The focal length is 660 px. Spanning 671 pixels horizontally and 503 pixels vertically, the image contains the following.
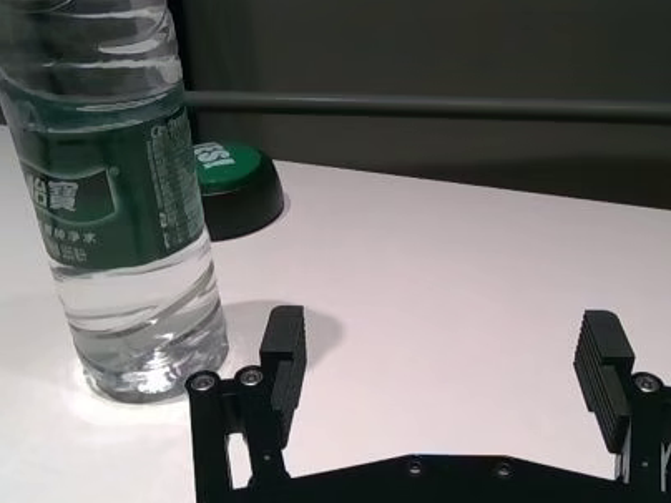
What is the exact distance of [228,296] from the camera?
1.139 ft

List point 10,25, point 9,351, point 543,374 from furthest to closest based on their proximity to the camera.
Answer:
1. point 9,351
2. point 543,374
3. point 10,25

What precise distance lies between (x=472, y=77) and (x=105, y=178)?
2.293 ft

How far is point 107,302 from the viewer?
0.839 ft

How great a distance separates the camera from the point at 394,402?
27.3 centimetres

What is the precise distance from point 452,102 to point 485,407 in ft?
1.540

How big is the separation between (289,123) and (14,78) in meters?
0.731

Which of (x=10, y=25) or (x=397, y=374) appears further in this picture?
(x=397, y=374)

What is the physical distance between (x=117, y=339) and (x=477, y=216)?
233 millimetres

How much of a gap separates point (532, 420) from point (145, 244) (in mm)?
165

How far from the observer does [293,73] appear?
0.903 m

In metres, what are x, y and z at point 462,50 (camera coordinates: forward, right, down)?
(0.827, 0.164, -0.258)

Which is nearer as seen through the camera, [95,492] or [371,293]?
[95,492]

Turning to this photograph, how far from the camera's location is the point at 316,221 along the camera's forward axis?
1.351ft

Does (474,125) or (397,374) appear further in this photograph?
(474,125)

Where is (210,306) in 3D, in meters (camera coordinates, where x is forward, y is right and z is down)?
(0.275, -0.051, 0.022)

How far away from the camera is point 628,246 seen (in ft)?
1.208

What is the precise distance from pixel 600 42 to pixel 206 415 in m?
0.788

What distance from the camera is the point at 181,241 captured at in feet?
0.823

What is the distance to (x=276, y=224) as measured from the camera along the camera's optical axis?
0.410m

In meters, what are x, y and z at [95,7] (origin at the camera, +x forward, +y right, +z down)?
(0.202, -0.072, -0.073)

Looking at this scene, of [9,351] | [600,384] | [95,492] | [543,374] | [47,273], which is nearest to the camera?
[600,384]

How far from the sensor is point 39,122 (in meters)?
0.210
